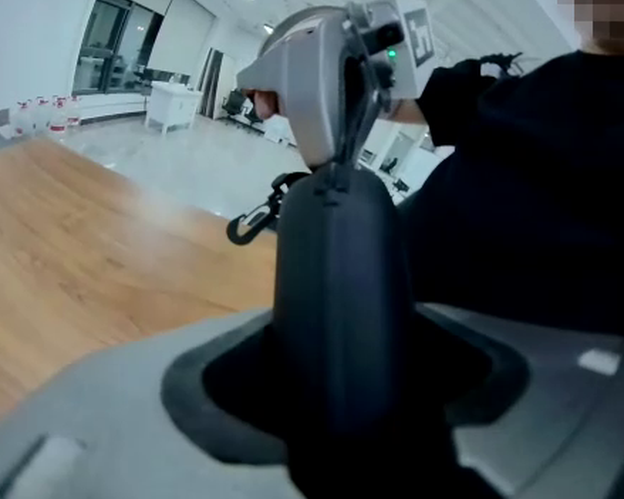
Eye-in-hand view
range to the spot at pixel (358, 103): 5.0 inches.
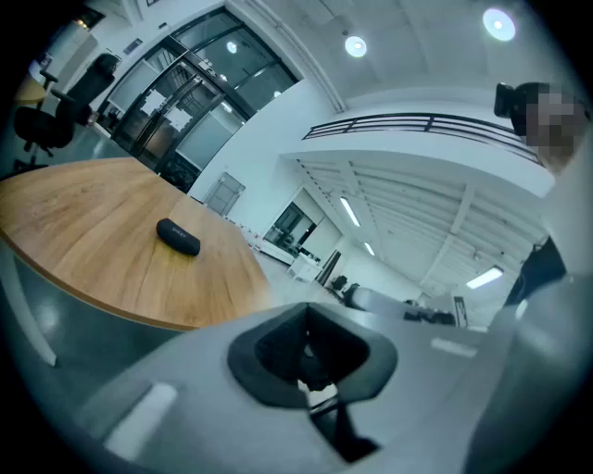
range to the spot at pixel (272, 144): 119.6 inches.
